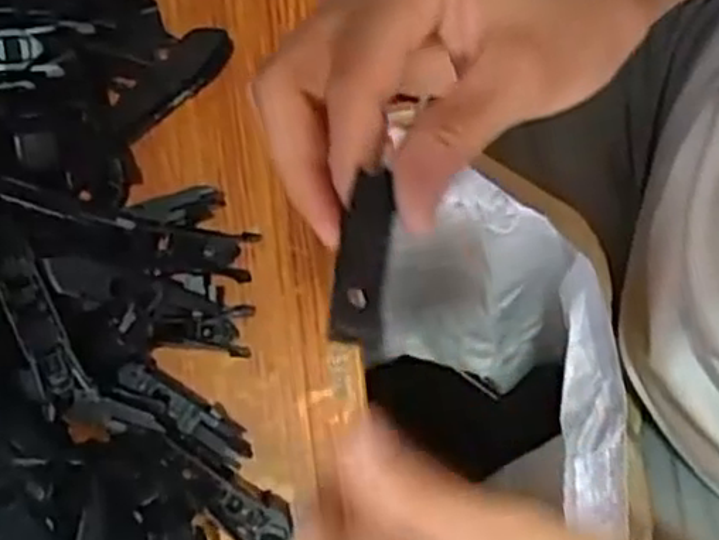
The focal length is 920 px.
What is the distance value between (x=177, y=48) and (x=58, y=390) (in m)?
0.148

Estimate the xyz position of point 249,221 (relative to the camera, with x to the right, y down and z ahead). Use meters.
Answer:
(-0.045, -0.020, 0.372)

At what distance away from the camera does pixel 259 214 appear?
372 mm

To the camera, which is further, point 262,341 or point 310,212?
point 262,341

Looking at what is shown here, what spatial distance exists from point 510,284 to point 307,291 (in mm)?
150

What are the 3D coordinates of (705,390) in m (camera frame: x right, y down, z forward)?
(0.127, 0.045, 0.349)

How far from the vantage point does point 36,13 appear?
337mm

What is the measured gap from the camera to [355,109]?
0.806ft

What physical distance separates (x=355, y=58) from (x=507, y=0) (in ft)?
0.135

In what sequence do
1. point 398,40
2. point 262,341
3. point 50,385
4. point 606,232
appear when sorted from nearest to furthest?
point 398,40
point 50,385
point 262,341
point 606,232

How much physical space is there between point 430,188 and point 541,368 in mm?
377

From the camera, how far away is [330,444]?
1.139 feet

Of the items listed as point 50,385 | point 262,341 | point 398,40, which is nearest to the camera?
point 398,40

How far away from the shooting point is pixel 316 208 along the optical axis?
255mm

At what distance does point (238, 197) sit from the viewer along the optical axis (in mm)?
376

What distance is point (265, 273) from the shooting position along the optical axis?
367mm

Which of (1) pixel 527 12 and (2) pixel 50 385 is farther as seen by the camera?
(2) pixel 50 385

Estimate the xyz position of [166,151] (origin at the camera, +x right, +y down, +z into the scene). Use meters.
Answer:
(-0.082, -0.050, 0.386)

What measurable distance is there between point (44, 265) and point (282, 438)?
0.112 m

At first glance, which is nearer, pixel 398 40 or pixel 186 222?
pixel 398 40

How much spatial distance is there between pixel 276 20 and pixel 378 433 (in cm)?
21.5

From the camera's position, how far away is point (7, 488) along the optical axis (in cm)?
29.9

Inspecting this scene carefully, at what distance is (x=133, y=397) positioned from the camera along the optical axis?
0.335 meters
